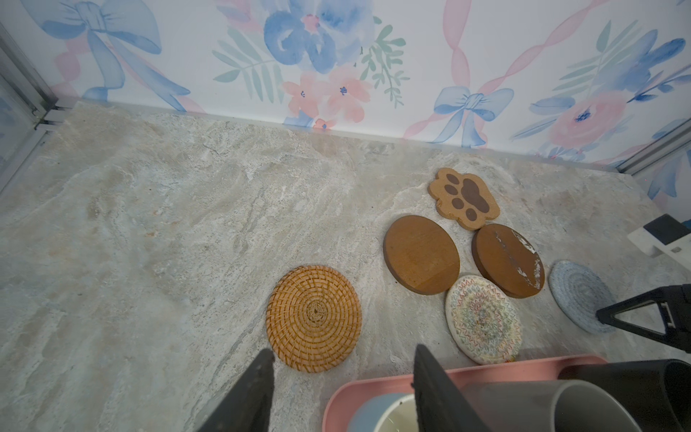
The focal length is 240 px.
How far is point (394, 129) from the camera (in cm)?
47.2
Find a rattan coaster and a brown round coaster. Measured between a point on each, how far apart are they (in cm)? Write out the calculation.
Rattan coaster: pixel (313, 311), depth ≈ 27.1 cm
Brown round coaster: pixel (421, 252), depth ≈ 33.5 cm
Difference in the image plane ≈ 15.1 cm
Depth difference = 33.5 − 27.1 = 6.4 cm
Total distance = √(difference in the image plane² + depth difference²) = √(15.1² + 6.4²) = 16.4 cm
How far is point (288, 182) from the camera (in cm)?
35.9
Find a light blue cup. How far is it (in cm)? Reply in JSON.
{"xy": [370, 417], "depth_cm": 16.6}
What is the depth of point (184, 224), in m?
0.30
